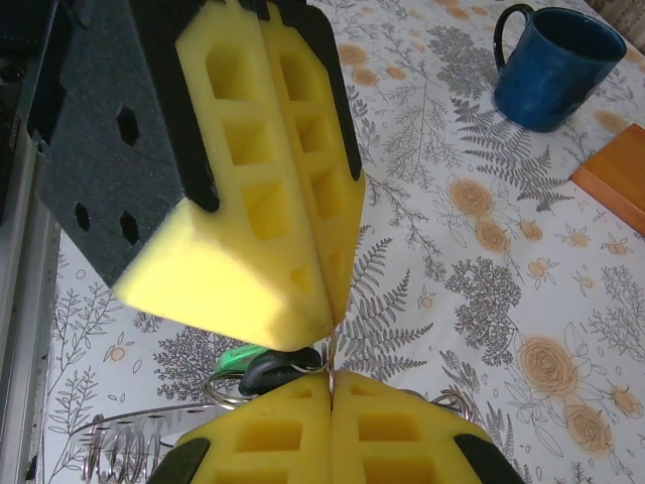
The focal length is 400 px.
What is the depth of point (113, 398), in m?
0.22
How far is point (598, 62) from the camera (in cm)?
33.5
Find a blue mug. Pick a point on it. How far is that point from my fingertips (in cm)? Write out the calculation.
Where the fingertips would meet: pixel (330, 391), depth ≈ 9.3 cm
Blue mug: pixel (554, 66), depth ≈ 34.6 cm
Forward = object depth - fingertip depth = 34.6 - 9.3 = 25.3 cm
Right of the fingertips ≈ 20.3 cm
Down from the fingertips ≈ -19.2 cm
Straight-line distance = √(forward² + right² + down²) = √(25.3² + 20.3² + (-19.2)²) = 37.7 cm
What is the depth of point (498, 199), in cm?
34.8
